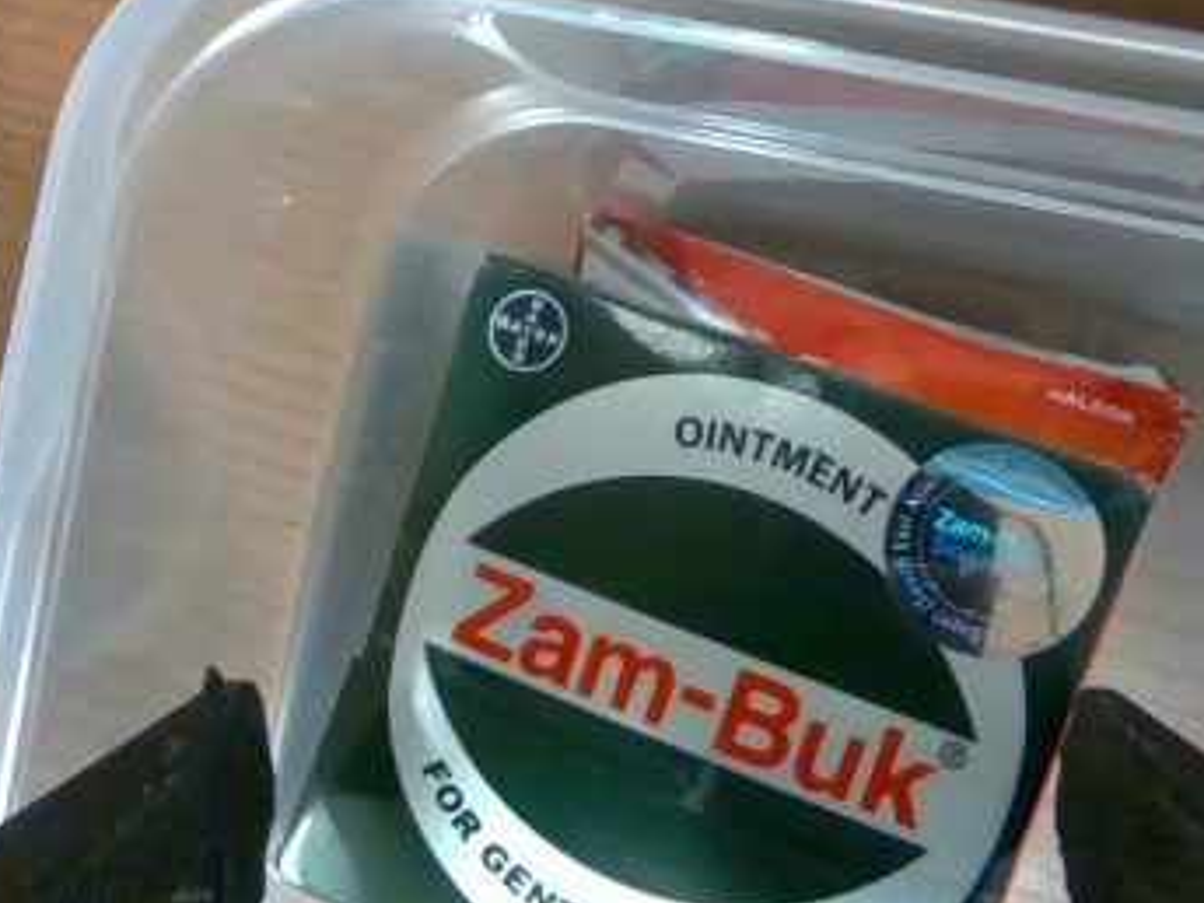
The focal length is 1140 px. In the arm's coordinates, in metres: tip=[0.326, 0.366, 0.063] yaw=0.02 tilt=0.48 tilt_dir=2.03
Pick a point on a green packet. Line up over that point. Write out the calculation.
Green packet: at (680, 771)
Going straight down, the gripper lands at: (671, 766)
Error right in the picture ≈ 0.000 m
Error up in the picture ≈ 0.000 m
Picture right, in the arm's axes = (cos(yaw), sin(yaw)) = (cos(0.02), sin(0.02)) = (1.000, 0.020)
Picture up, in the arm's axes = (-sin(yaw), cos(yaw)) = (-0.020, 1.000)
Move = error right × picture right + error up × picture up = 0.000 × (1.000, 0.020) + 0.000 × (-0.020, 1.000) = (0.000, 0.000) m
New position = tip + move = (0.326, 0.366) + (0.000, 0.000) = (0.326, 0.366) m
Distance to move = √(0.000² + 0.000²) = 0.000 m
Lined up before the move (within 0.02 m)? 0.000 < 0.02, so yes
